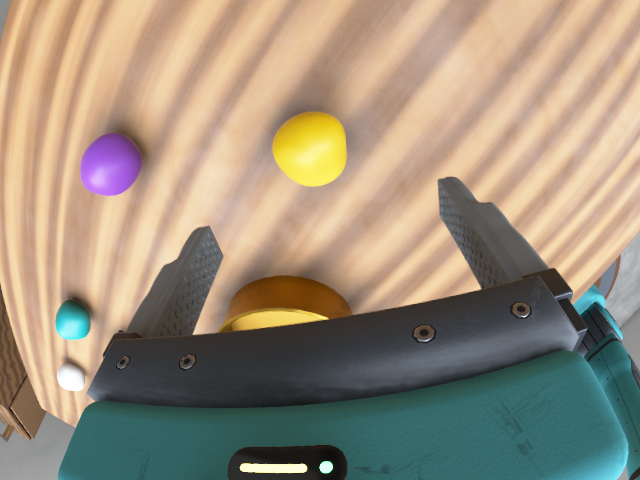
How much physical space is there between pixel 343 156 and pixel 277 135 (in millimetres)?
43

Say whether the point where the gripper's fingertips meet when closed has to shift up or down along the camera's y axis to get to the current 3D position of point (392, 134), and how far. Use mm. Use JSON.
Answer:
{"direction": "up", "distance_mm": 65}

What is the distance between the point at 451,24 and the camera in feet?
0.558

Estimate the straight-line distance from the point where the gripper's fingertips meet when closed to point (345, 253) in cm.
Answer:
12.3

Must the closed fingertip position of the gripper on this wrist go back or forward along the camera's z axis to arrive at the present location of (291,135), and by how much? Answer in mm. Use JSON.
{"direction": "forward", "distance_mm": 27}

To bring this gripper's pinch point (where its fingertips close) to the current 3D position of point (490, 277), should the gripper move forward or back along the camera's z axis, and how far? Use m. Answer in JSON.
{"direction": "back", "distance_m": 0.058}

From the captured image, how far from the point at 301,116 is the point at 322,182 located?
4.3 cm

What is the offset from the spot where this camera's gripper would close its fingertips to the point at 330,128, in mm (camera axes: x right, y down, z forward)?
(4, -54, 26)

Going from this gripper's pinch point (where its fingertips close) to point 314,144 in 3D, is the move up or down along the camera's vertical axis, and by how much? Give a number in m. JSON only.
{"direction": "up", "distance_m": 0.044}

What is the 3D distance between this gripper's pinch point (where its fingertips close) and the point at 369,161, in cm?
9.5

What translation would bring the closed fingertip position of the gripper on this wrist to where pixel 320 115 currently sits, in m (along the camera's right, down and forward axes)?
(-0.001, -0.064, 0.030)

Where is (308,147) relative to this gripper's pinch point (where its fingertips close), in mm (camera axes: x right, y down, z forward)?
(-8, -42, 24)

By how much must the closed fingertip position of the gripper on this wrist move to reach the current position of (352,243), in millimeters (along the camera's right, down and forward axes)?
(25, 13, 114)

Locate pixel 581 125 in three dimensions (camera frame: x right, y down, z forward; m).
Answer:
(0.222, -0.097, 0.199)

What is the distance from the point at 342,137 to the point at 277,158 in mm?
41

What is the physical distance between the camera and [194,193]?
0.241m

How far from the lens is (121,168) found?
191 mm

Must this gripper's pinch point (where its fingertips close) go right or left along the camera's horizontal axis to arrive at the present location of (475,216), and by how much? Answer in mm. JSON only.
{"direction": "right", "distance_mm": 55}

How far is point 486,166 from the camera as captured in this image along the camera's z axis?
0.226 meters

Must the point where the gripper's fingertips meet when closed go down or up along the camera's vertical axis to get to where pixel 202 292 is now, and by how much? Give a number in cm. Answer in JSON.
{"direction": "down", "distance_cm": 3.3}
